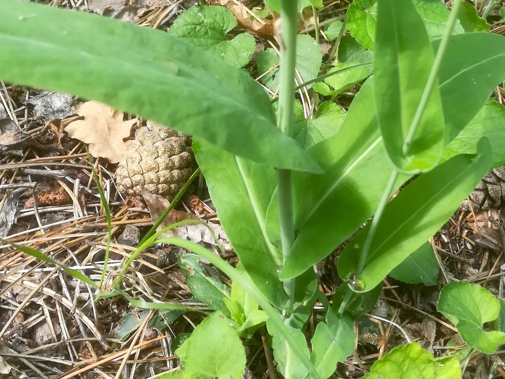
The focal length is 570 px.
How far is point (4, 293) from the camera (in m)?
0.308
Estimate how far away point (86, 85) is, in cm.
14.6
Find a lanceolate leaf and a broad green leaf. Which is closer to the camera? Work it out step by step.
Lanceolate leaf: at (403, 71), depth ≈ 19.4 cm
Broad green leaf: at (368, 154), depth ≈ 23.7 cm
Depths: 19.4 < 23.7
Closer to the camera: lanceolate leaf
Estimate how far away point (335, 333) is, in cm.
25.7
